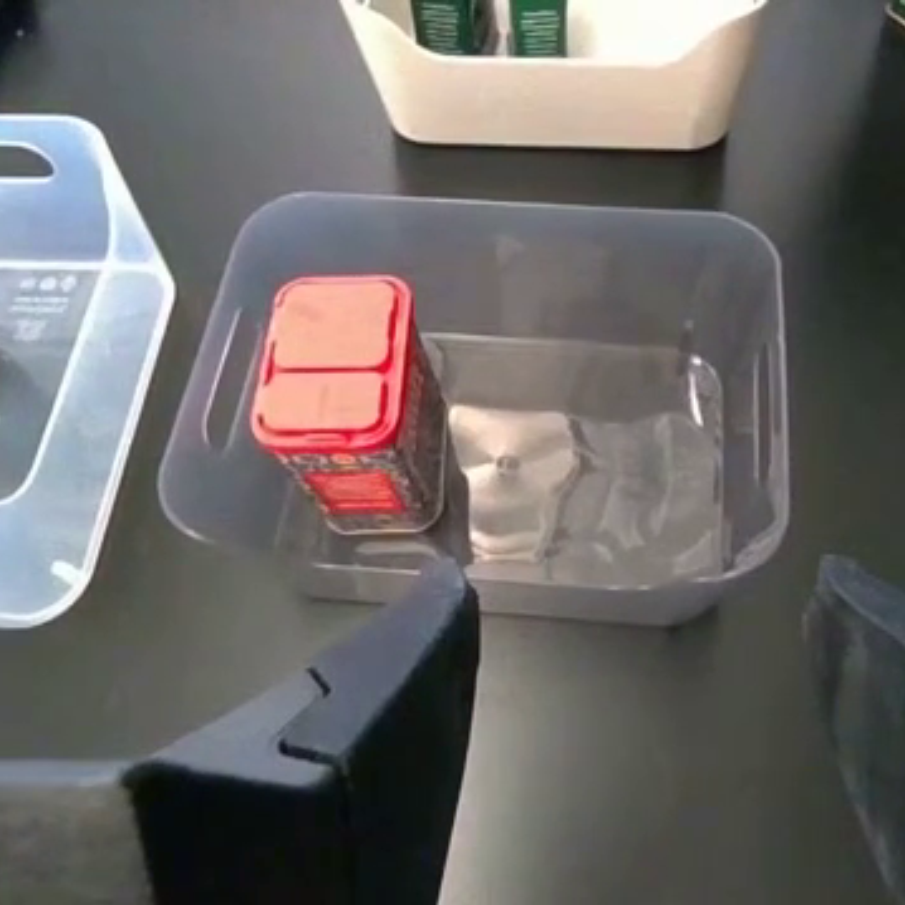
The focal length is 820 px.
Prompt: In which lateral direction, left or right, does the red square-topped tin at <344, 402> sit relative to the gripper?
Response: left

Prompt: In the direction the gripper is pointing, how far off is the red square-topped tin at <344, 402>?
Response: 6.1 in

